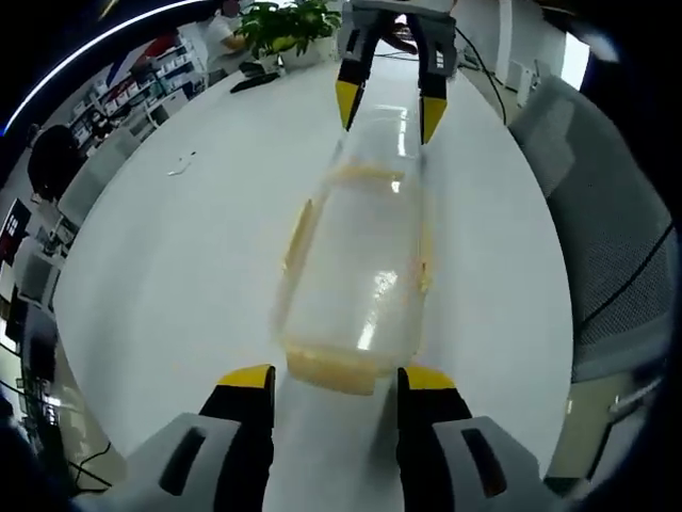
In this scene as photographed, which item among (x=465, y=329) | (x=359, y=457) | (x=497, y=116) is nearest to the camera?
(x=359, y=457)

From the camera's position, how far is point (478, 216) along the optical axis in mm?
192

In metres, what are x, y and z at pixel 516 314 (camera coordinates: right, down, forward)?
(0.150, 0.043, 0.143)

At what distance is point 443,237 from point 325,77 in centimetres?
57.2

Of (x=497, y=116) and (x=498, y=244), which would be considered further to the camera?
(x=497, y=116)

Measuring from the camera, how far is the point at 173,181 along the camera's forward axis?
302 millimetres

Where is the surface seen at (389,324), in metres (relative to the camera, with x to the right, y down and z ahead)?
(0.037, 0.044, 0.156)

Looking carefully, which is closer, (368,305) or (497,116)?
(368,305)

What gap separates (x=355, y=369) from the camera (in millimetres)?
143

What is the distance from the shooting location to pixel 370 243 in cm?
19.0

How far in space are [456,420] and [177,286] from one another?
255 mm

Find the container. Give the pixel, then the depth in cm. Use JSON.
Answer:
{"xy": [357, 283], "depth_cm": 17.4}

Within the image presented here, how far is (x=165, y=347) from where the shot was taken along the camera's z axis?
0.164 meters

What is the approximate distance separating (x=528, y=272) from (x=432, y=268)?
0.104 m

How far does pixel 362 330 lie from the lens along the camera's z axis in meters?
0.157

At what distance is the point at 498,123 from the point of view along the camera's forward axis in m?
0.287

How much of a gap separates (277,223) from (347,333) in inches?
4.91

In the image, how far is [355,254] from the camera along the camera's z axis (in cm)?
18.7
